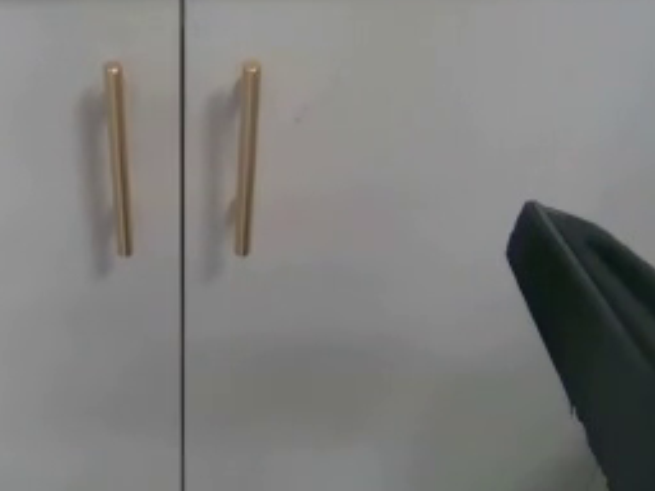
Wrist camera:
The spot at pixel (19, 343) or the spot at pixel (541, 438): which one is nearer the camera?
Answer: The spot at pixel (19, 343)
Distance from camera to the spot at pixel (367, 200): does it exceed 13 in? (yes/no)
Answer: Yes
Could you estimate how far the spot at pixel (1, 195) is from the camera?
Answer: 20 in
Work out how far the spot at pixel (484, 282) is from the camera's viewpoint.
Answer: 24 in
